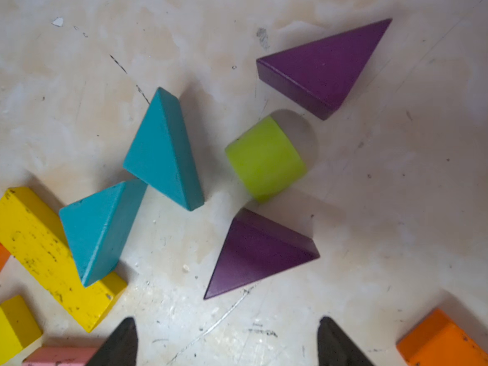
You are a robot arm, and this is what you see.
quick one: does the shorter pink bar move right or left to get to the purple triangle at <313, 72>?
Answer:
Right.
If the robot picked up the lime-green block at <263, 155>, which horizontal direction would it need to carry it to reach the shorter pink bar?
Answer:
Left.
With respect to the image's vertical axis, is the shorter pink bar displaced down or up from the purple triangle?
Answer:
Down.
With the lime-green block at <263, 155> as the reference, is the shorter pink bar down or up on screen?
Answer:
Down.
Would the robot find the lime-green block at <263, 155> narrow enough for its fingers, which open to 1.3 cm?
Answer:
No.
